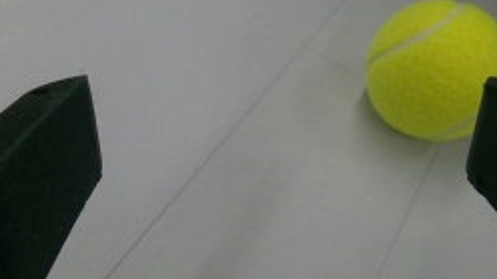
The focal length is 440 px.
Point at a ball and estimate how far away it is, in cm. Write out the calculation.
Pixel: (439, 69)
Edges: (392, 127), (478, 6)
Span in the image = sqrt((478 - 392)^2 + (127 - 6)^2) = 148 px
True span: about 6.6 cm
Distance = focal length * true span / span in the image = 440 * 6.6 / 148 = 19.6 cm
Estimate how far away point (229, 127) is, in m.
0.218
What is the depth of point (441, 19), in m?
0.192
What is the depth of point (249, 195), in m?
0.199
